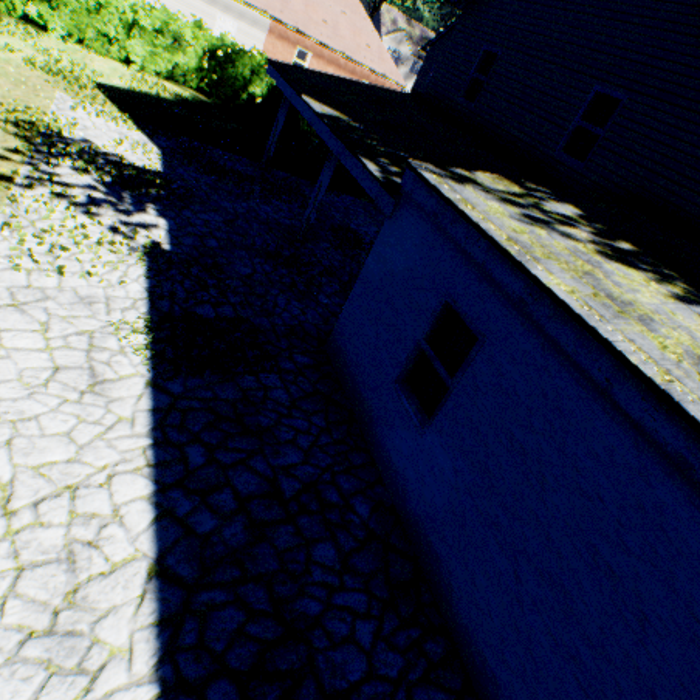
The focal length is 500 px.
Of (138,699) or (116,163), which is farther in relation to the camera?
(116,163)

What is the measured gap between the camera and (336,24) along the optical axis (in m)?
34.0

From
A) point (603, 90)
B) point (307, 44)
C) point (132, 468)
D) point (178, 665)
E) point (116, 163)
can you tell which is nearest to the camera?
point (178, 665)

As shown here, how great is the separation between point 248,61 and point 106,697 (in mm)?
22121

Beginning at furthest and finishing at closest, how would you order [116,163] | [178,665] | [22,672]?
[116,163] > [178,665] > [22,672]

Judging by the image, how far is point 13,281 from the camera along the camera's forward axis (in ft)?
23.1

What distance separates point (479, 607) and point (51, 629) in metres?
3.68

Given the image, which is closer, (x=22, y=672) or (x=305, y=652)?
(x=22, y=672)

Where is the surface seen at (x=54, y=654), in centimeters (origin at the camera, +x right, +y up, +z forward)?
(-213, -222, 390)

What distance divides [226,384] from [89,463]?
6.88ft

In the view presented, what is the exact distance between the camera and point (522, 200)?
6.81m

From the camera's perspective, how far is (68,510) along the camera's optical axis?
15.7ft

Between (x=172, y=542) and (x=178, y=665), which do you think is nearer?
(x=178, y=665)

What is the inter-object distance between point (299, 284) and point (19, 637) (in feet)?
24.8

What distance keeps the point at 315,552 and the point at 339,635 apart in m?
0.88

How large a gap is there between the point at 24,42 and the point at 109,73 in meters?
2.31

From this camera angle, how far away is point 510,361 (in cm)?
499

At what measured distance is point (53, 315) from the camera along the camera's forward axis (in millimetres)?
6789

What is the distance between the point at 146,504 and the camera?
16.8 ft

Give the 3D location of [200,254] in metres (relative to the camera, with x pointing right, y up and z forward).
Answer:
(-2.79, 1.83, 9.74)

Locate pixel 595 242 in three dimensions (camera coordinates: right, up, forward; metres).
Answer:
(3.15, 1.38, 6.03)

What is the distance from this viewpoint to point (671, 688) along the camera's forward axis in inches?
130

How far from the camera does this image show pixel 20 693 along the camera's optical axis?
366 centimetres
